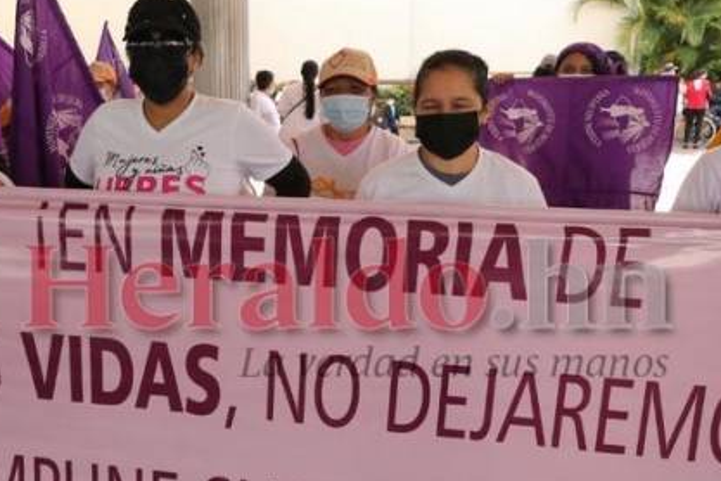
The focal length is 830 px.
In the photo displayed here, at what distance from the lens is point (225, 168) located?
2486 millimetres

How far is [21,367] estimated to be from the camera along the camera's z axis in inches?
79.8

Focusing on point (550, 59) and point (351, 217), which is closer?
point (351, 217)

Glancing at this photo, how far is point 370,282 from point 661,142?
230 centimetres

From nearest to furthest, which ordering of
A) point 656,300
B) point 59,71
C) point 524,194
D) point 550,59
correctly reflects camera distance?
point 656,300, point 524,194, point 59,71, point 550,59

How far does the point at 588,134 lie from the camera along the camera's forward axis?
12.9ft

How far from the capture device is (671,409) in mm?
1939

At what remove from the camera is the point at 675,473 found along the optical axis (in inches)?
76.6

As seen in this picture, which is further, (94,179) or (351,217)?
(94,179)

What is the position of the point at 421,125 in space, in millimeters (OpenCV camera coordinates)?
(151, -299, 2261)

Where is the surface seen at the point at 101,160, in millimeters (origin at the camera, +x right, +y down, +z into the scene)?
(-792, -245, 2483)

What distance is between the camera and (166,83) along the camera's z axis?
2466mm

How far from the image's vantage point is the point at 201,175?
2441 millimetres

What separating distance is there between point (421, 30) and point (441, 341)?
22.4m

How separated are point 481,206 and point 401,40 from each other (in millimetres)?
22281

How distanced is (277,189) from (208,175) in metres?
0.26

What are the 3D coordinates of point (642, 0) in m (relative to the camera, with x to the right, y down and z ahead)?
(6.97, -5.97, 22.54)

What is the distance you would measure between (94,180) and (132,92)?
139 inches

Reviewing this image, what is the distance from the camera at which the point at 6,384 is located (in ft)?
6.70

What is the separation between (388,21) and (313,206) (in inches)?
882

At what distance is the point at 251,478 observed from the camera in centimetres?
202

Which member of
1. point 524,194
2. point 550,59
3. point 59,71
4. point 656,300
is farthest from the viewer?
point 550,59

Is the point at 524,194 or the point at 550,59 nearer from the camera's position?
the point at 524,194
